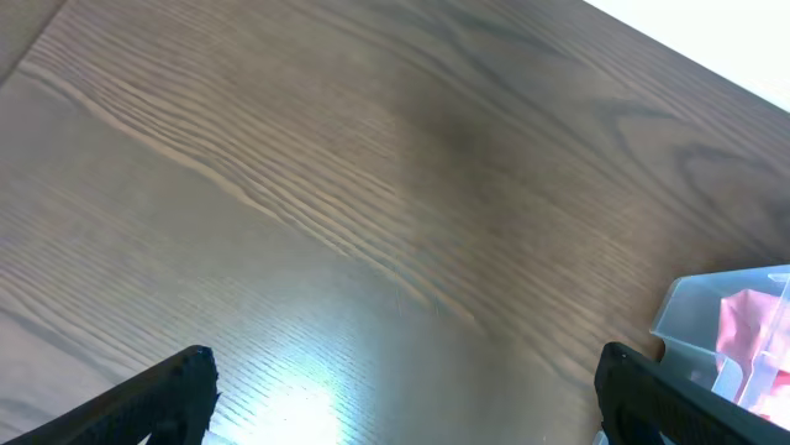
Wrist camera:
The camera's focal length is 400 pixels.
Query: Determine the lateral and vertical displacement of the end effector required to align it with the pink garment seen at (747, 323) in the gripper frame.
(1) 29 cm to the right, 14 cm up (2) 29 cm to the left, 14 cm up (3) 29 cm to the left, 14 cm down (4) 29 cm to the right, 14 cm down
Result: 4
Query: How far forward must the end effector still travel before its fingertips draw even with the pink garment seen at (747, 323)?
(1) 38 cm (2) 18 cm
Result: 2
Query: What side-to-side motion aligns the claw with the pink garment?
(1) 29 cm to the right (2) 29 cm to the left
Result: 1
